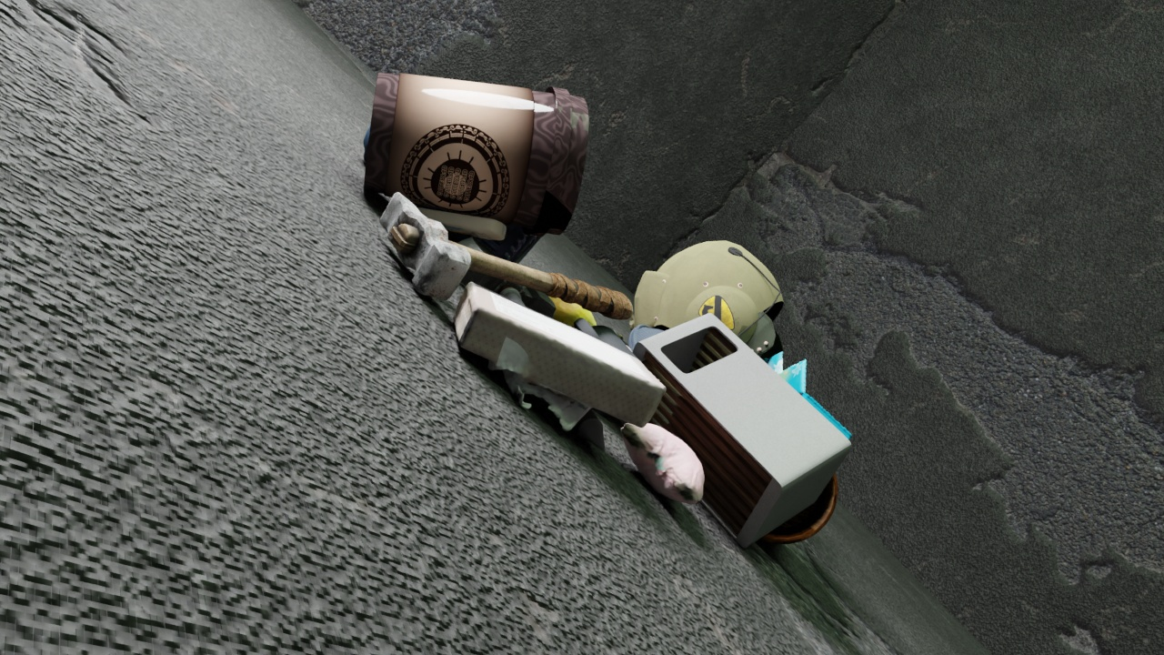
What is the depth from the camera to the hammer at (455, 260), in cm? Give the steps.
Edges: (383, 211), (626, 319)
Actual size parallel to the image plane ≈ 27.2 cm
Size in the image = √((626 - 383)² + (319 - 211)²) = 266 px
Focal length ≈ 830 px
Depth = focal length · actual size / size in the image = 830 · 27.2 / 266 = 84.9 cm
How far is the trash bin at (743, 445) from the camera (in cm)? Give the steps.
Edges: (659, 333), (808, 507)
Actual size parallel to the image plane ≈ 25.9 cm
Size in the image = √((808 - 659)² + (507 - 333)²) = 229 px
Depth = focal length · actual size / size in the image = 830 · 25.9 / 229 = 93.9 cm
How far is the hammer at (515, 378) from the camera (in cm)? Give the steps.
Edges: (471, 271), (602, 449)
Actual size parallel to the image plane ≈ 22.6 cm
Size in the image = √((602 - 471)² + (449 - 271)²) = 221 px
Depth = focal length · actual size / size in the image = 830 · 22.6 / 221 = 84.9 cm
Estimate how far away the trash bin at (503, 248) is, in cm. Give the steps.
Edges: (364, 150), (528, 253)
Actual size parallel to the image plane ≈ 25.5 cm
Size in the image = √((528 - 364)² + (253 - 150)²) = 194 px
Depth = focal length · actual size / size in the image = 830 · 25.5 / 194 = 109.1 cm
